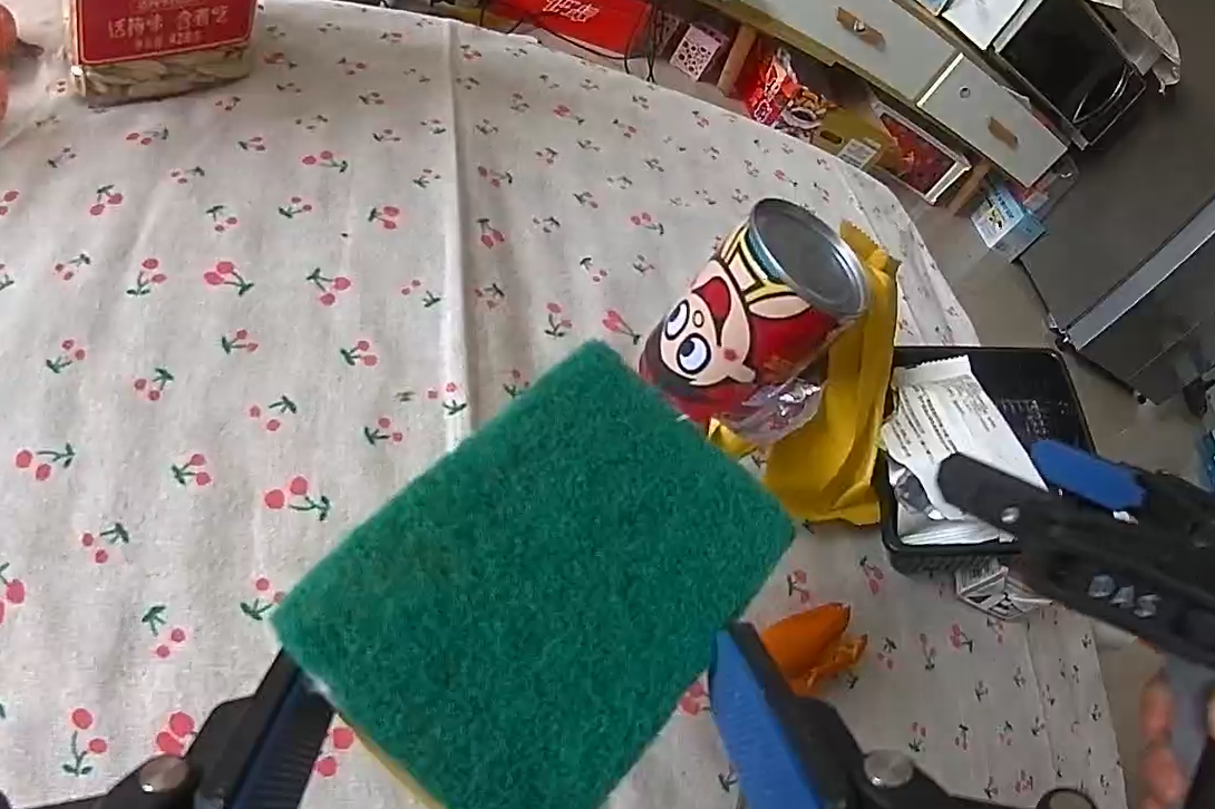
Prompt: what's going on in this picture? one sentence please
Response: a gripper with blue and black jaws holds a green scouring sponge over a table with a cherry-print cloth, with a can, a yellow wrapper and a black tray nearby.

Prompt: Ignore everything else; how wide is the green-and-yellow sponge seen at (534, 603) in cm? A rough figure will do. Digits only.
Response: 6

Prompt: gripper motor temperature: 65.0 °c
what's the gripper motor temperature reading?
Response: 65.0 °c

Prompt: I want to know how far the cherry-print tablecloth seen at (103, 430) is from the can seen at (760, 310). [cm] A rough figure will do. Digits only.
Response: 21

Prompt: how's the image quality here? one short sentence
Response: it's evenly lit and fairly clear, but a bit soft and grainy.

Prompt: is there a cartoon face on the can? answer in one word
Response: yes

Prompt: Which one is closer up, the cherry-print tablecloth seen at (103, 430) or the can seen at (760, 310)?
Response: cherry-print tablecloth

